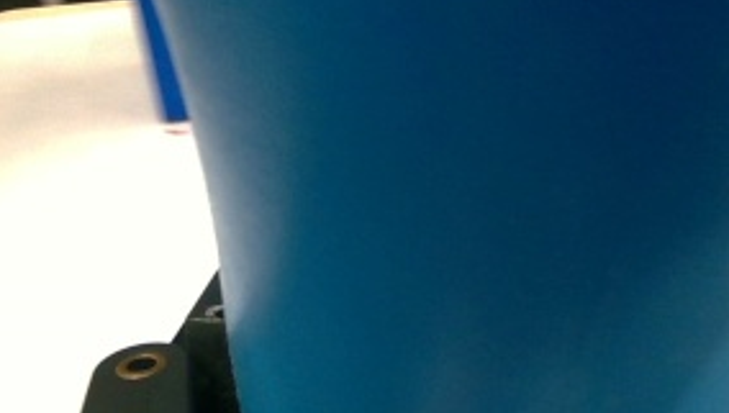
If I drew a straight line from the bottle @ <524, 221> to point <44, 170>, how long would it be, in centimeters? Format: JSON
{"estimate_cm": 32.8}
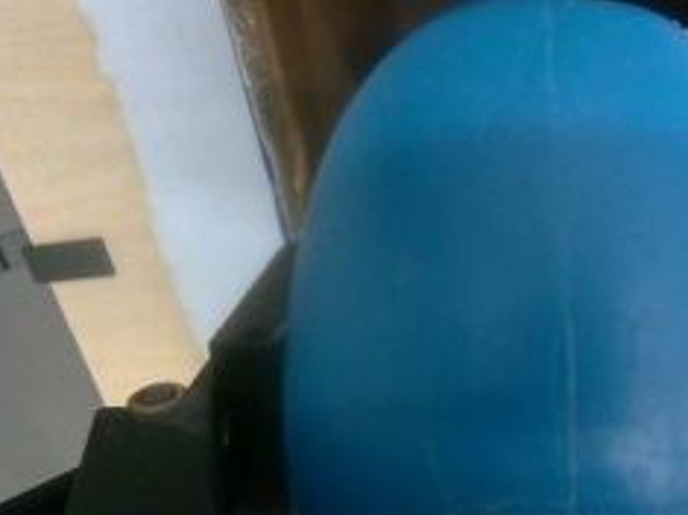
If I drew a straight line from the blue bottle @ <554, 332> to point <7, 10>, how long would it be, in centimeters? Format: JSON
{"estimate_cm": 31.5}
